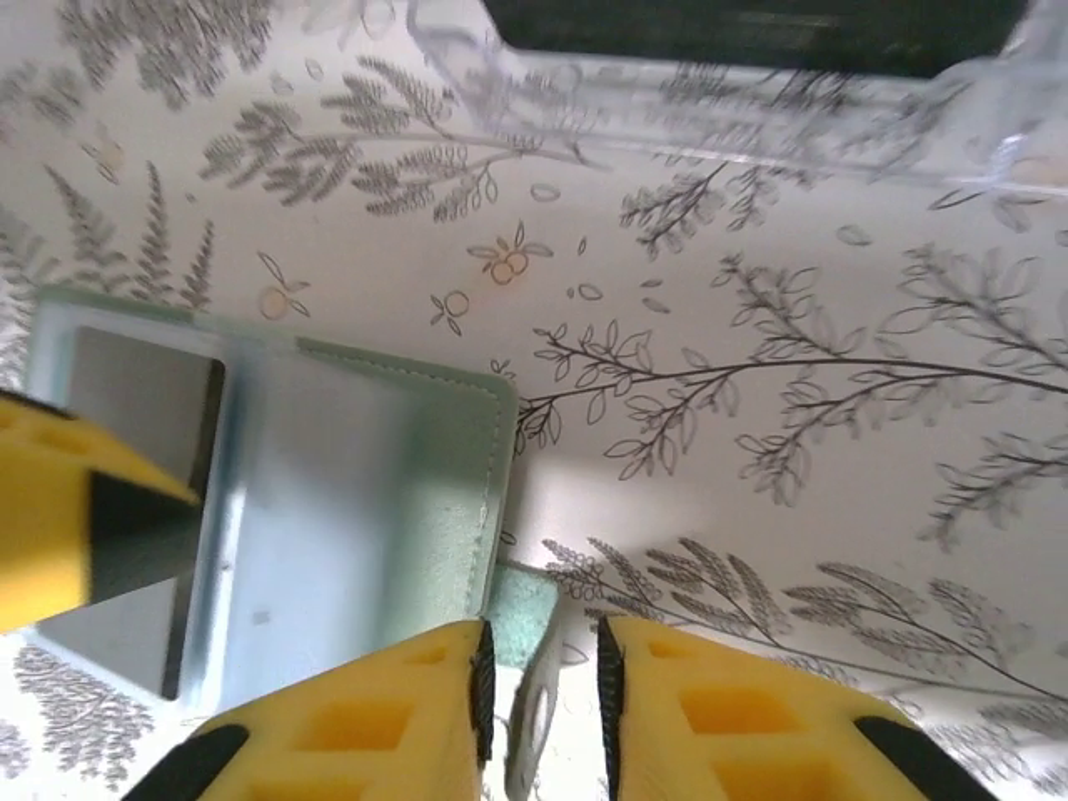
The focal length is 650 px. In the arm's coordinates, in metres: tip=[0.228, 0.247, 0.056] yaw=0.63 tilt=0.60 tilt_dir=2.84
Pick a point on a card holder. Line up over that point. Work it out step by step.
Card holder: pixel (346, 468)
Spot straight below the gripper: (624, 578)
Gap right in the image ≈ -0.064 m
Gap up in the image ≈ 0.023 m
Image right, in the arm's axes = (cos(yaw), sin(yaw)) = (cos(0.63), sin(0.63)) = (0.808, 0.589)
Image up, in the arm's axes = (-sin(yaw), cos(yaw)) = (-0.589, 0.808)
Move = gap right × image right + gap up × image up = -0.064 × (0.808, 0.589) + 0.023 × (-0.589, 0.808) = (-0.065, -0.019) m
New position = tip + move = (0.228, 0.247) + (-0.065, -0.019) = (0.163, 0.228) m
Distance to move = √((-0.065)² + (-0.019)²) = 0.068 m
Lined up before moving (within 0.02 m)? 0.068 ≥ 0.02, so no
